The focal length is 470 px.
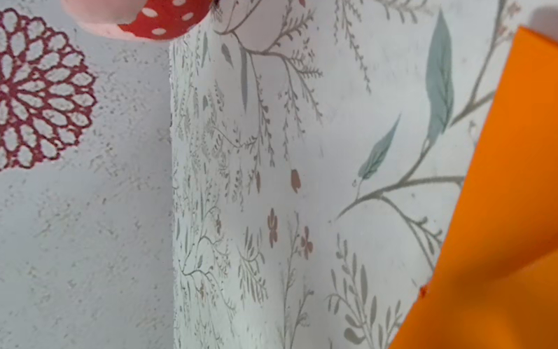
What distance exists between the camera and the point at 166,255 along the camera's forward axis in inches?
26.86

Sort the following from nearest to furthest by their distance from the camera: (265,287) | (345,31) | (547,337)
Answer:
(547,337)
(345,31)
(265,287)

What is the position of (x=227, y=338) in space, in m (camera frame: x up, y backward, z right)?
(-0.102, -0.336, -0.029)

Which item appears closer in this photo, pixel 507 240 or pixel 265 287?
pixel 507 240

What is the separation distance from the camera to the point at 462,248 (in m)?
0.094

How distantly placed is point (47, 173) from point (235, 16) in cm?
42.7

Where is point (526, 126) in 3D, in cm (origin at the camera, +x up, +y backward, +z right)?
(0.8, -7.7, 4.5)

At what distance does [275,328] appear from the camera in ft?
0.769

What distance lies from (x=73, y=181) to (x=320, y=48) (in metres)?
0.544

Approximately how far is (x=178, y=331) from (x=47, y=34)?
35.9cm

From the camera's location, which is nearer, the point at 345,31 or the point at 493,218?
the point at 493,218

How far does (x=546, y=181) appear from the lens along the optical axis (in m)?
0.073

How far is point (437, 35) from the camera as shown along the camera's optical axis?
4.23 inches

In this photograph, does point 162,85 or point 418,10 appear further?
point 162,85

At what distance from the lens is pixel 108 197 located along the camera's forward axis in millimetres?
668

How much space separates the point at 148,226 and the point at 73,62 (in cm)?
20.4

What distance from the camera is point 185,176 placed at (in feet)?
1.675

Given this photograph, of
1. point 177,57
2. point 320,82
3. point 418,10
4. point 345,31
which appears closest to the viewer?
point 418,10

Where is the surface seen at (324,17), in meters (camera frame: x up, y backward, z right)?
(0.053, -0.173, 0.018)

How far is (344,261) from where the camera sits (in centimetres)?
15.9

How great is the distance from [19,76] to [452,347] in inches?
25.50

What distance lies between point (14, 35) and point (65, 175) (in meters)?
0.156

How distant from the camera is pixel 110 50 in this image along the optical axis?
0.669 metres
